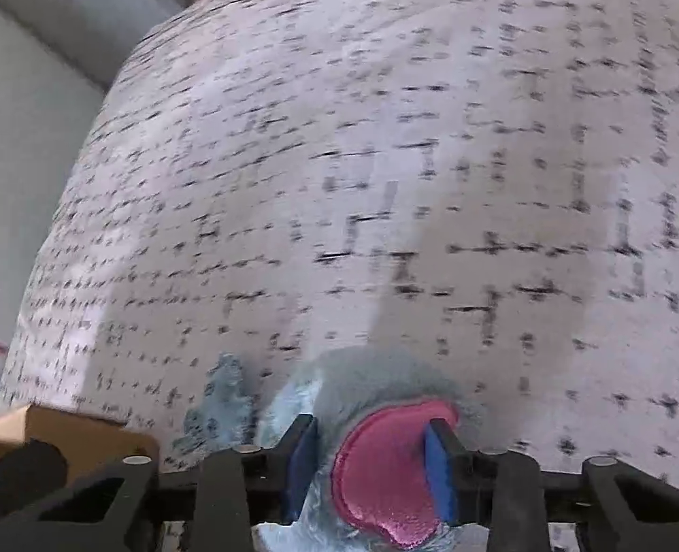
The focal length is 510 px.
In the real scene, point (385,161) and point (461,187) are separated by 54 mm, point to point.
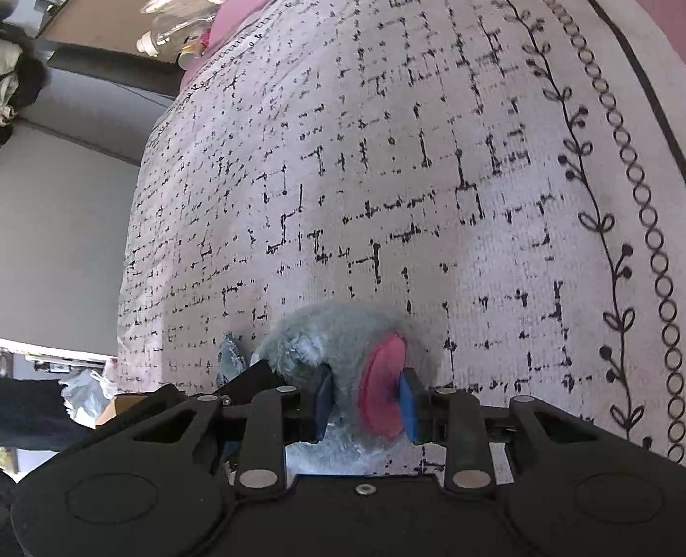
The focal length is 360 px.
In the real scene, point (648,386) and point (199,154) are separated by 517 mm, point to point.
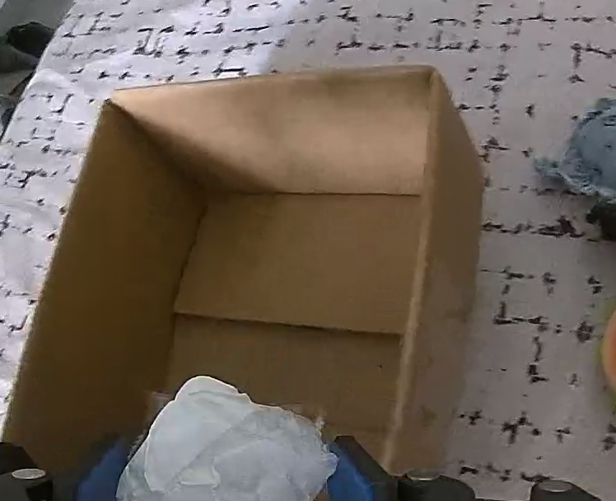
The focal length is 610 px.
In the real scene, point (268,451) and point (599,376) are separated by 171 mm, point to point.
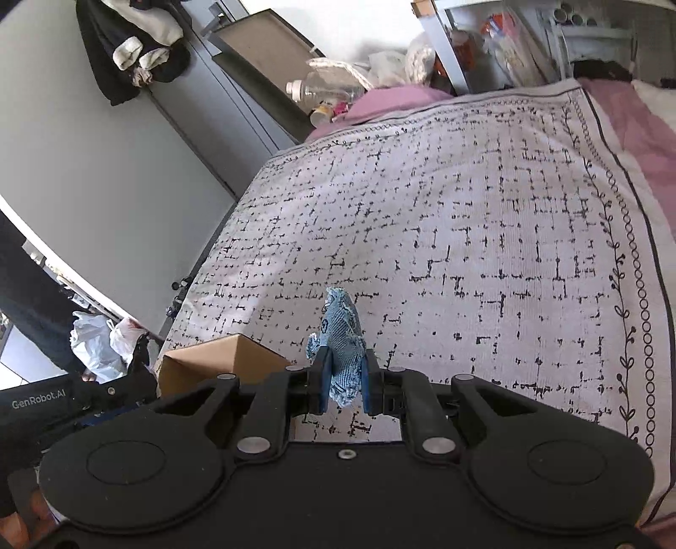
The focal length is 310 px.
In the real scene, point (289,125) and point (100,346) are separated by 1365 mm, point to point.
